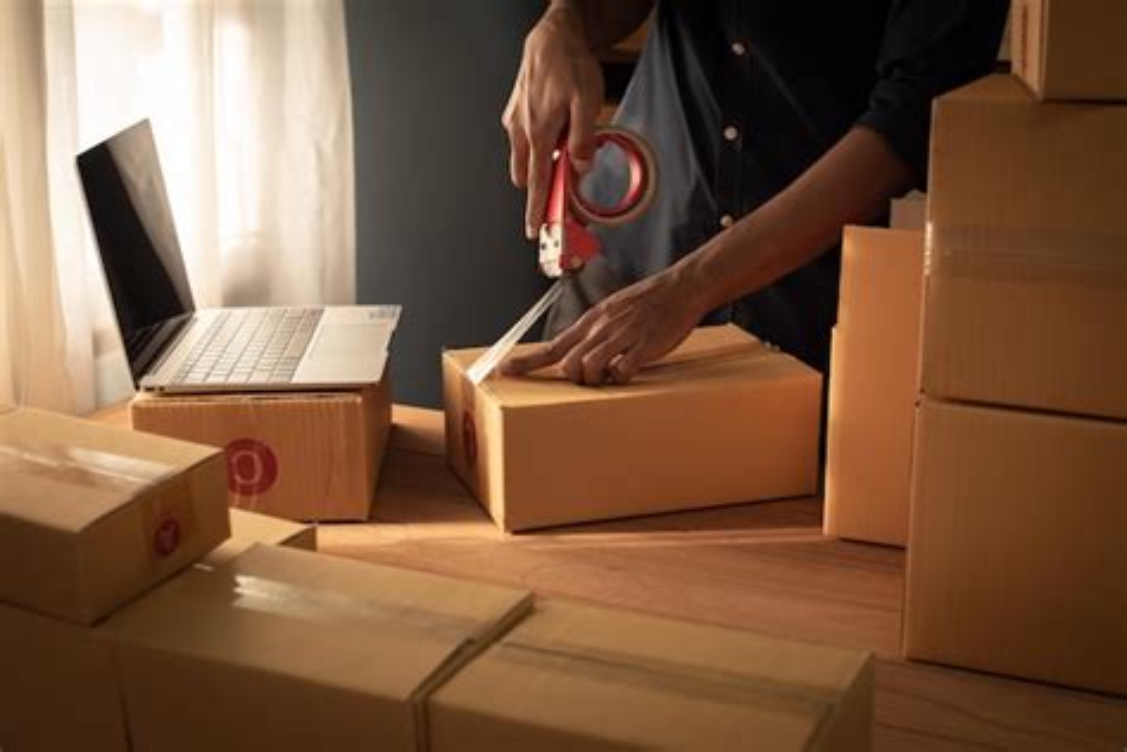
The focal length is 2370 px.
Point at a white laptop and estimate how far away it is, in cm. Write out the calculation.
Pixel: (210, 331)
Endpoints: (79, 174), (350, 386)
Size in pixels = √((350 − 79)² + (386 − 174)²) = 344 px
True size ≈ 32.8 cm
Depth = focal length × true size / size in pixels = 2370 × 32.8 / 344 = 226.0 cm
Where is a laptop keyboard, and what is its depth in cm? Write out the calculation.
Pixel: (250, 346)
Endpoints: (177, 372), (319, 320)
Size in pixels = √((319 − 177)² + (372 − 320)²) = 151 px
True size ≈ 14.3 cm
Depth = focal length × true size / size in pixels = 2370 × 14.3 / 151 = 224.4 cm
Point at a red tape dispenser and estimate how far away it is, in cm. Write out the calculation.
Pixel: (583, 212)
Endpoints: (540, 270), (640, 136)
Size in pixels = √((640 − 540)² + (270 − 136)²) = 167 px
True size ≈ 15.2 cm
Depth = focal length × true size / size in pixels = 2370 × 15.2 / 167 = 215.7 cm
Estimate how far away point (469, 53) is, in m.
2.96
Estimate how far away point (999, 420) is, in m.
1.79
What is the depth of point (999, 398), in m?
1.79
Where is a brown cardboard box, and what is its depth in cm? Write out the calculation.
Pixel: (638, 436)
Endpoints: (448, 450), (819, 417)
Size in pixels = √((819 − 448)² + (450 − 417)²) = 372 px
True size ≈ 33.0 cm
Depth = focal length × true size / size in pixels = 2370 × 33.0 / 372 = 210.2 cm
